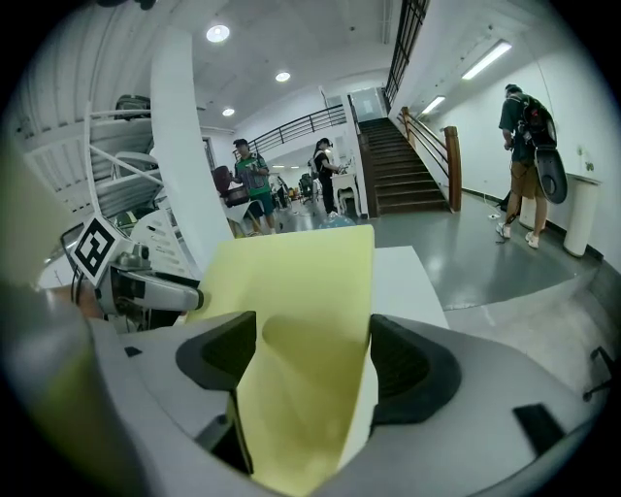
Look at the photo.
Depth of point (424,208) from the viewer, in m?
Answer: Its depth is about 2.00 metres.
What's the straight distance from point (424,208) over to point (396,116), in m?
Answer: Best guess: 3.62 metres.
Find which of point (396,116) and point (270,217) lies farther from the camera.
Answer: Point (396,116) sits farther back.
